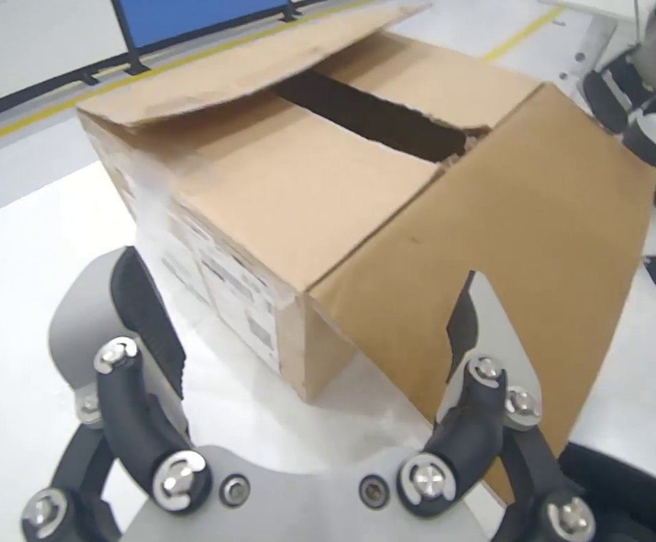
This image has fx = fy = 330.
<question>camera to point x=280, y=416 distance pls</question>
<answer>Roughly 10.3 inches.</answer>
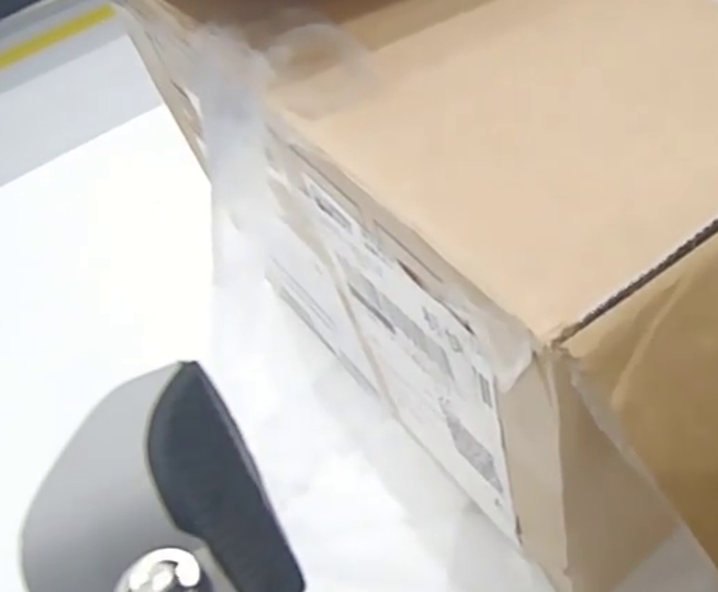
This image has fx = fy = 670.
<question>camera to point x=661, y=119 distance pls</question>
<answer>Roughly 5.4 inches.</answer>
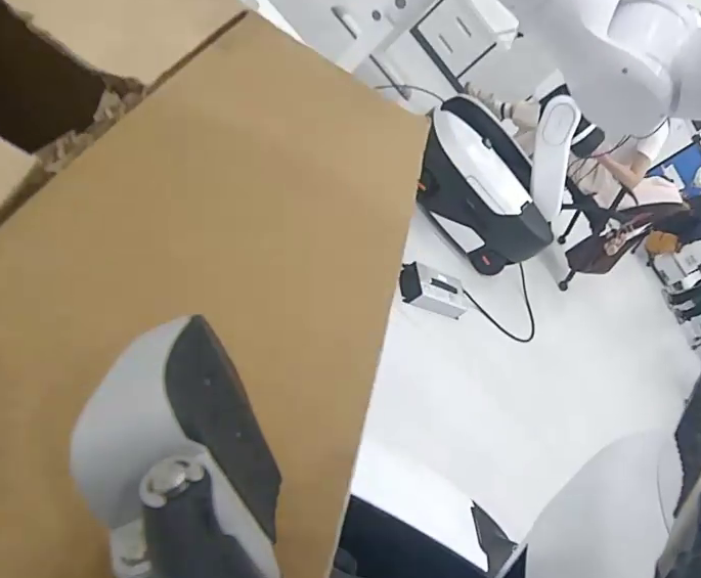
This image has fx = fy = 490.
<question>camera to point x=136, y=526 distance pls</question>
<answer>Roughly 3.4 inches.</answer>
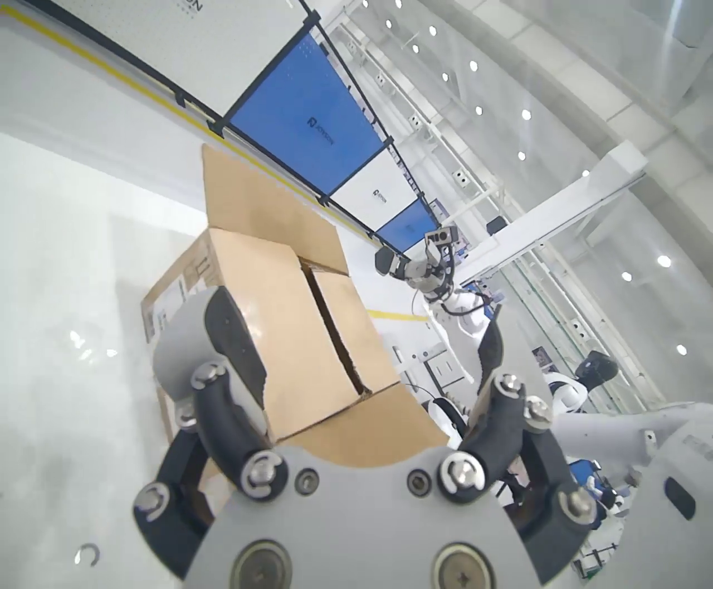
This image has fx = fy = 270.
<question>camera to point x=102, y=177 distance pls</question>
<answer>Roughly 15.0 inches.</answer>
